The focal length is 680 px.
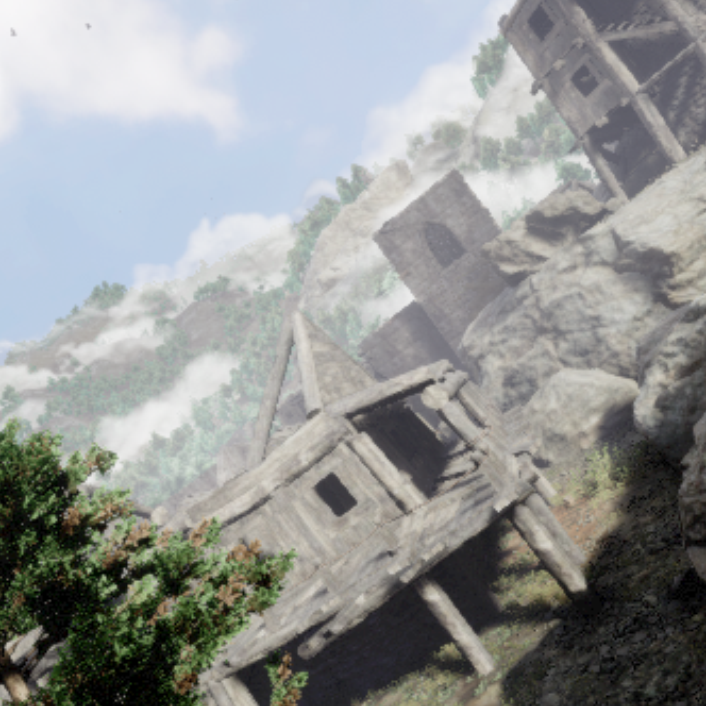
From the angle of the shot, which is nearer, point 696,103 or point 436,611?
point 436,611

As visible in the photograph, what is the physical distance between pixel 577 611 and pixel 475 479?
3818mm

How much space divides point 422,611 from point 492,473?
14.6 ft

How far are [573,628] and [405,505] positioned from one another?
4274 millimetres

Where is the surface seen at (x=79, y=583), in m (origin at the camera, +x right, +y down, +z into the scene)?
(-2.19, 1.86, 5.11)

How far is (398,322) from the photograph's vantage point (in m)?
42.7

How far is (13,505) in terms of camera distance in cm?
520

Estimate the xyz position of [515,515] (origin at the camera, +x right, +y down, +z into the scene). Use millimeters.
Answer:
(2786, 2907, 11982)

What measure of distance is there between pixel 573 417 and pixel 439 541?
1096 cm

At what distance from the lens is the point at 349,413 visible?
49.7ft

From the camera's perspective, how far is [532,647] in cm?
1196

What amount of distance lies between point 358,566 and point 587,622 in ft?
14.6

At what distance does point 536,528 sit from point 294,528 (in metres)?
5.81

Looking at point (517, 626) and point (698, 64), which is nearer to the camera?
point (517, 626)

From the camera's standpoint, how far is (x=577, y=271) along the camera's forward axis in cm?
2367

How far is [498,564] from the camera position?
56.1 ft

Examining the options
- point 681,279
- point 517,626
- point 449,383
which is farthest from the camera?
point 681,279

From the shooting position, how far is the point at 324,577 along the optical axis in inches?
506

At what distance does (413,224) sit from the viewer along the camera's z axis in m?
40.8

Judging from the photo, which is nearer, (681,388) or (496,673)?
(496,673)

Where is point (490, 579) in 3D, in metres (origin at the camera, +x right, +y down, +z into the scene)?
(3.22, 5.50, 16.23)

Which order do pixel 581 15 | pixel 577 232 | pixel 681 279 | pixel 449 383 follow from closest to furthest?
pixel 449 383 → pixel 681 279 → pixel 577 232 → pixel 581 15

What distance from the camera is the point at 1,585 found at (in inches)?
211
